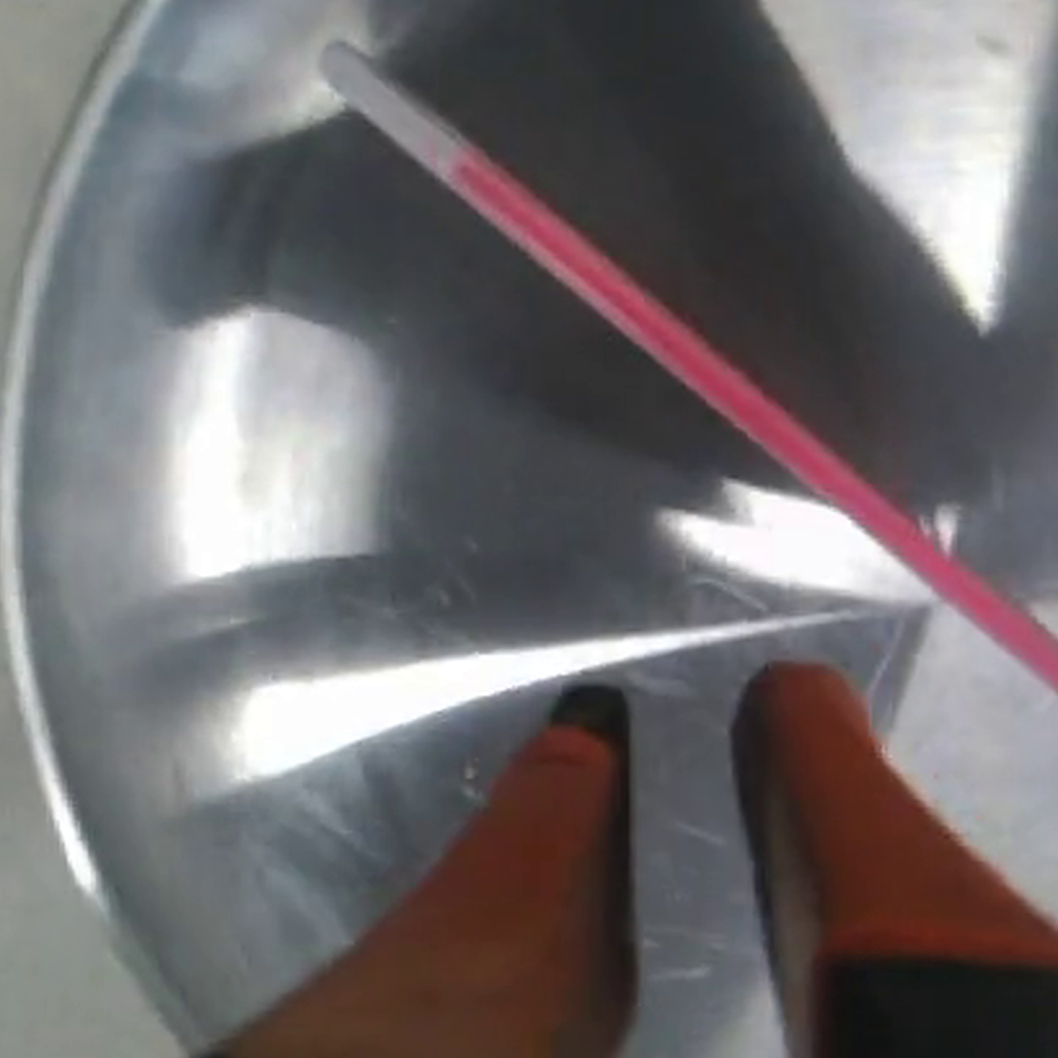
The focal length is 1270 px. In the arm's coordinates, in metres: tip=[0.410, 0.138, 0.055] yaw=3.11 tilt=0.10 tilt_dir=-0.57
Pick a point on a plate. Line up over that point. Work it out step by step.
Plate: pixel (146, 492)
Where the gripper would land: (727, 532)
Offset right in the picture ≈ -0.084 m
Offset up in the picture ≈ 0.003 m
Picture right, in the arm's axes = (cos(yaw), sin(yaw)) = (cos(3.11), sin(3.11)) = (-1.000, 0.032)
Picture up, in the arm's axes = (-sin(yaw), cos(yaw)) = (-0.032, -1.000)
Move = offset right · picture right + offset up · picture up = -0.084 · (-1.000, 0.032) + 0.003 · (-0.032, -1.000) = (0.084, -0.006) m
New position = tip + move = (0.410, 0.138) + (0.084, -0.006) = (0.494, 0.132) m
Length of the move = √(0.084² + (-0.006)²) = 0.084 m
Already lined up (within 0.02 m)? 0.084 ≥ 0.02, so no
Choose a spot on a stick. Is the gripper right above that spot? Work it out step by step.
Stick: pixel (816, 453)
Where the gripper would land: (727, 532)
Offset right in the picture ≈ 0.012 m
Offset up in the picture ≈ 0.012 m
Picture right, in the arm's axes = (cos(yaw), sin(yaw)) = (cos(3.11), sin(3.11)) = (-1.000, 0.032)
Picture up, in the arm's axes = (-sin(yaw), cos(yaw)) = (-0.032, -1.000)
Move = offset right · picture right + offset up · picture up = 0.012 · (-1.000, 0.032) + 0.012 · (-0.032, -1.000) = (-0.012, -0.012) m
New position = tip + move = (0.410, 0.138) + (-0.012, -0.012) = (0.398, 0.126) m
Length of the move = √((-0.012)² + (-0.012)²) = 0.017 m
Lined up (within 0.02 m)? 0.017 < 0.02, so yes
